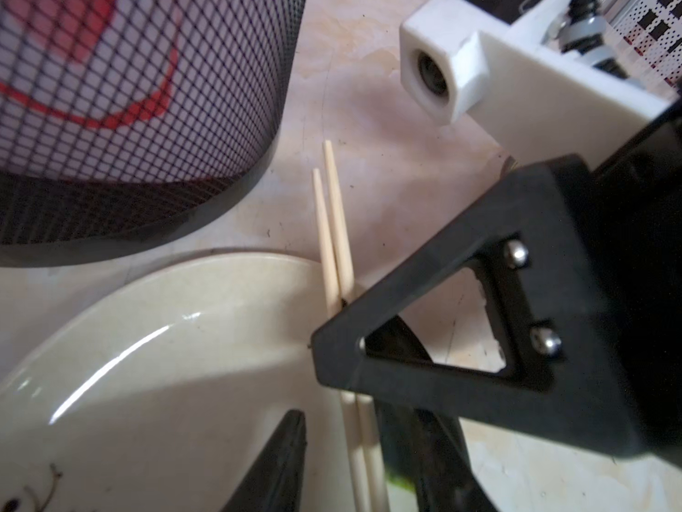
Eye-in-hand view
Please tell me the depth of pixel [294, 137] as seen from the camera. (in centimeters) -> Somewhere near 18.8 cm.
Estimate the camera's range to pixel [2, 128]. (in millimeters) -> Roughly 82 mm.
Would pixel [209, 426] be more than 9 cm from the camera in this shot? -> yes
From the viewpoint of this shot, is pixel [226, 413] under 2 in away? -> no
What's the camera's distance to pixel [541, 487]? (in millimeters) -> Its depth is about 133 mm.
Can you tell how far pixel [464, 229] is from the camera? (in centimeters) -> The depth is 7.8 cm.
